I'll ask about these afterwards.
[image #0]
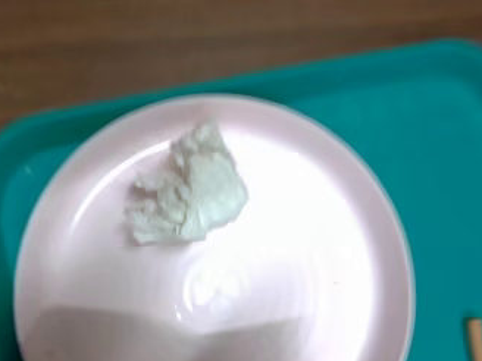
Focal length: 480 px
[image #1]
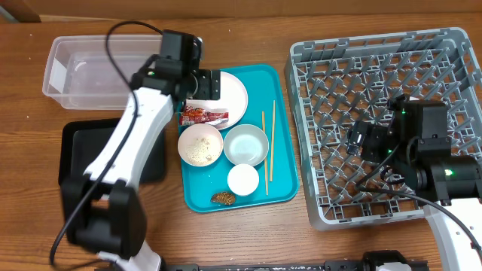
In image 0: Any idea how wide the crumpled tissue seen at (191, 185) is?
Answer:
around 1.6 inches
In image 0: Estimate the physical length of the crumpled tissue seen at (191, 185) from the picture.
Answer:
around 2.3 inches
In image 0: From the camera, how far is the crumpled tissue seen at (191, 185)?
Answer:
around 9.0 inches
